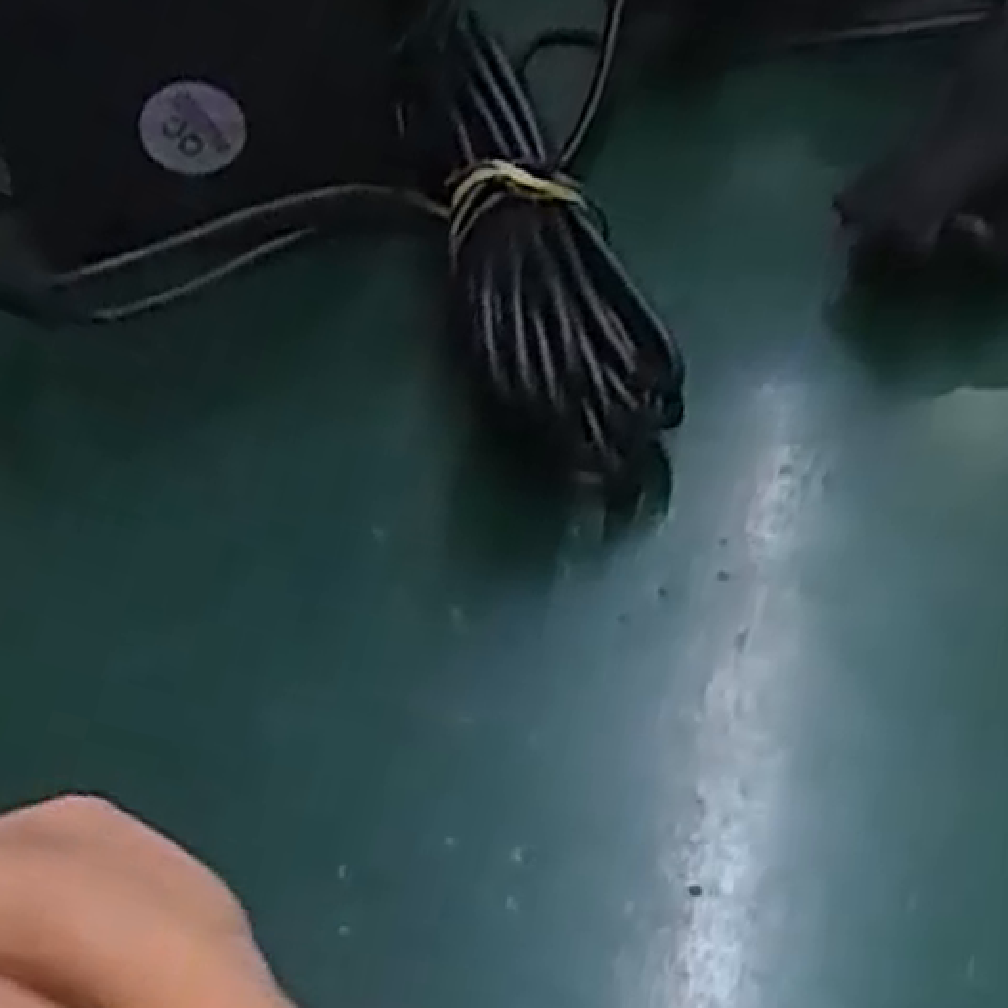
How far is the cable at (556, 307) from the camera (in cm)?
26.3
